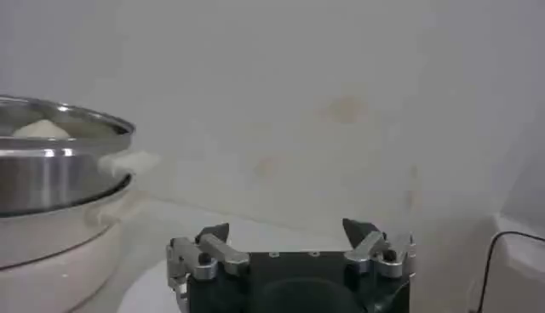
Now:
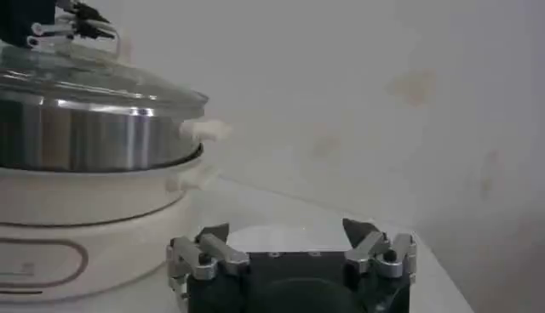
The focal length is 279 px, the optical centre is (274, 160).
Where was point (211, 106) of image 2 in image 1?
[153, 129]
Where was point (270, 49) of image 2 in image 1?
[209, 74]
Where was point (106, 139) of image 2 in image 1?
[17, 182]
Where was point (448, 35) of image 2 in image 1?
[369, 64]
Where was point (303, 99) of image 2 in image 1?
[243, 122]
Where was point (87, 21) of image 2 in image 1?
out of view
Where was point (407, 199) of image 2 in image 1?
[343, 212]
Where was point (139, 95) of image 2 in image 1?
[53, 138]
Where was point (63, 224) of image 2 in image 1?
out of view
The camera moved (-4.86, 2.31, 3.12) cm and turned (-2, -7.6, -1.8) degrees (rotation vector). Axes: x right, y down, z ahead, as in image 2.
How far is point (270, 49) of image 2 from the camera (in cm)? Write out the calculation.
Match in image 1: (209, 74)
Lens distortion: small
Without the rotation = (209, 74) rotated by (2, 7.6, 1.8) degrees = (249, 64)
Shift in x = 249 - 270 = -21 px
Pixels from centre = 249 - 274 = -25 px
Depth = (focal length * move right - pixels from centre * move ahead) / shift = (279 * (-4.86) - (-25) * 3.12) / (-21) = (-1355.94 - (-78)) / (-21) = -1277.94 / (-21) = 60.9 cm
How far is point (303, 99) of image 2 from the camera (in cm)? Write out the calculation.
Match in image 1: (243, 122)
Lens distortion: small
Without the rotation = (243, 122) rotated by (2, 7.6, 1.8) degrees = (281, 112)
Shift in x = 281 - 303 = -22 px
Pixels from centre = 281 - 274 = 7 px
Depth = (focal length * move right - pixels from centre * move ahead) / shift = (279 * (-4.86) - 7 * 3.12) / (-22) = (-1355.94 - 21.84) / (-22) = -1377.78 / (-22) = 62.6 cm
